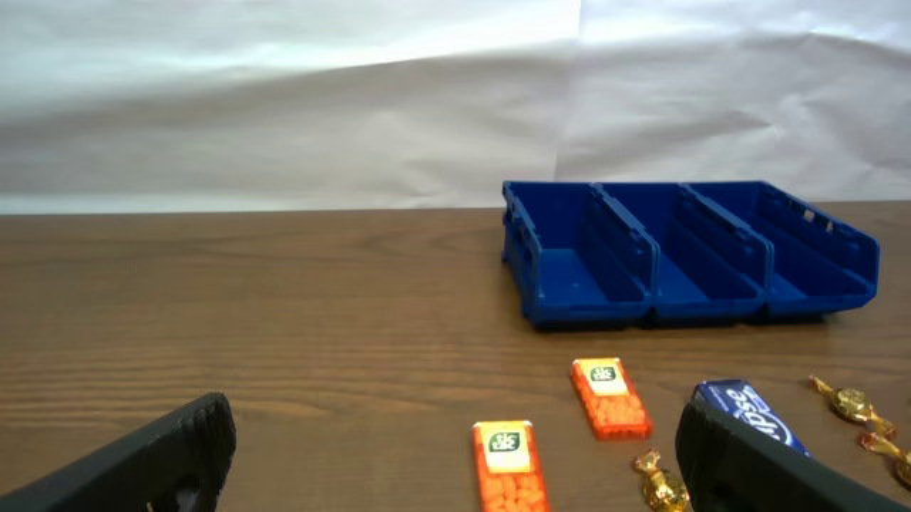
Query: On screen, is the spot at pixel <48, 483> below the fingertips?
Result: yes
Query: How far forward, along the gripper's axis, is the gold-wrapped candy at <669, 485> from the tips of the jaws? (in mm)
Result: 117 millimeters
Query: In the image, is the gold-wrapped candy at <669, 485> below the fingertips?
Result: yes
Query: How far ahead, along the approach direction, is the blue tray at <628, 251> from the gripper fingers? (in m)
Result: 0.303 meters
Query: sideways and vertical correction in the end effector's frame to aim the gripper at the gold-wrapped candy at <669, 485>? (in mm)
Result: right by 123 millimeters, down by 164 millimeters
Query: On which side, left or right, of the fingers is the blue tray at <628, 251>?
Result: right
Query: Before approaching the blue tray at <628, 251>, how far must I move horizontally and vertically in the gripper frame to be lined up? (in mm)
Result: right by 141 millimeters, down by 102 millimeters
